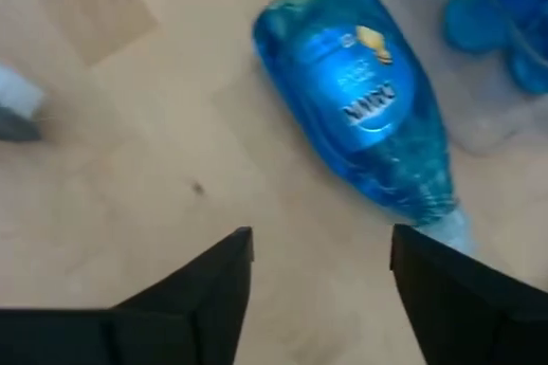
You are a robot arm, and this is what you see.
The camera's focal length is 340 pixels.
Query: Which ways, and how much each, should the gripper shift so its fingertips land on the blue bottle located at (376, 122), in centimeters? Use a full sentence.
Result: The hand-frame displacement from the fingertips to the blue bottle located at (376, 122) is 3.5cm to the right, 2.3cm up and 7.7cm forward.
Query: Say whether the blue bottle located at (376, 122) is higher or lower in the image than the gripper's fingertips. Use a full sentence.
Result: In the image, the blue bottle located at (376, 122) appears higher than the gripper's fingertips.
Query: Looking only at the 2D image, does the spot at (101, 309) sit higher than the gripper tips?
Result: No.
